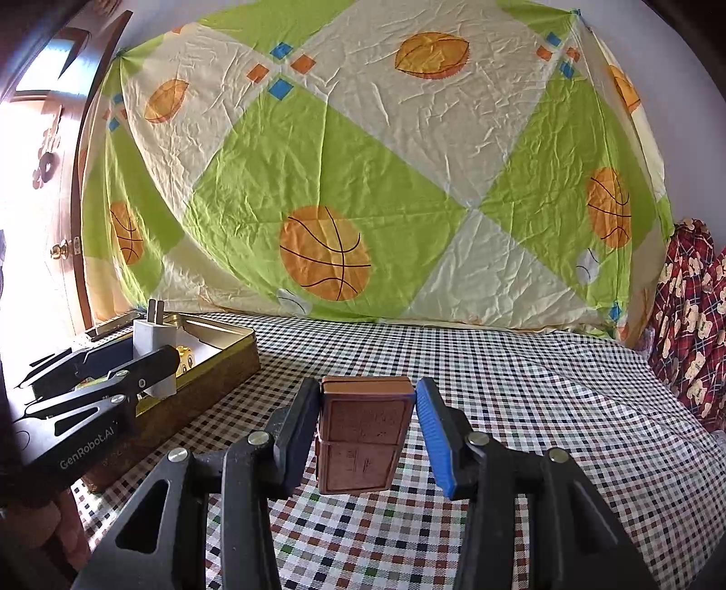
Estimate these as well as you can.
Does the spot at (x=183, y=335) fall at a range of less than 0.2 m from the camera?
No.
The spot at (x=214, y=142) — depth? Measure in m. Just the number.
0.391
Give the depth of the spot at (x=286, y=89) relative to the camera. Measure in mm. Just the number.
356
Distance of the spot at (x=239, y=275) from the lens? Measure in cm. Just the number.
49.1
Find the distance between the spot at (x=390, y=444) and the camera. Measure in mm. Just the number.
123
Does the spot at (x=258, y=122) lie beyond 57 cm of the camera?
No.
